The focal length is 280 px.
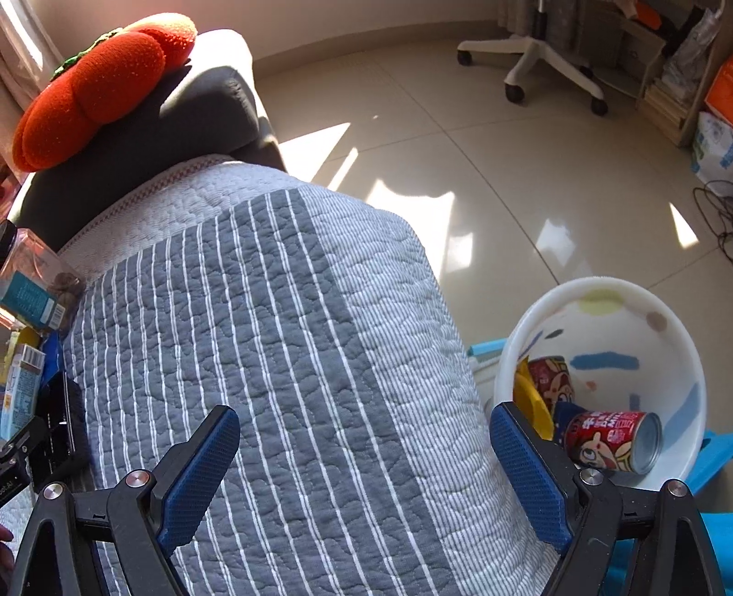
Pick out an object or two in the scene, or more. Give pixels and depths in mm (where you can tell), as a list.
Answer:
- white bin (650, 321)
- quilt (274, 321): 254 mm
- tiled floor (458, 137)
- red can (609, 440)

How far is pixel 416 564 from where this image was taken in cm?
16.0

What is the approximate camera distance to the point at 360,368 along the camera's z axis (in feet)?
0.758

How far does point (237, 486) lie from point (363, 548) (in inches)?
4.18

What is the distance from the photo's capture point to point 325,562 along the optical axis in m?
0.169

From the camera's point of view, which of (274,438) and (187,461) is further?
(274,438)

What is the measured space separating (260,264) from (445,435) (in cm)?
21.0

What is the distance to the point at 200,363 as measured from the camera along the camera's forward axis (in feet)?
0.824

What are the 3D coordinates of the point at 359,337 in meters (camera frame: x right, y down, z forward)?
(-0.002, 0.019, 0.238)

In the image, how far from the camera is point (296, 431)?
21.8 centimetres

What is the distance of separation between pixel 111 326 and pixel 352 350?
0.962 ft

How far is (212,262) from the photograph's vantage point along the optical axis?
0.911ft

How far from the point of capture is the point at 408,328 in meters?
0.233

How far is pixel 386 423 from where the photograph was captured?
21.1cm

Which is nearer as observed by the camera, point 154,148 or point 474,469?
point 474,469

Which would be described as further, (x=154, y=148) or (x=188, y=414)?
(x=154, y=148)

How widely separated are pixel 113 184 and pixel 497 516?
609 millimetres

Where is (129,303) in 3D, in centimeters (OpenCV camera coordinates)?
(-26.8, -1.1, 28.6)
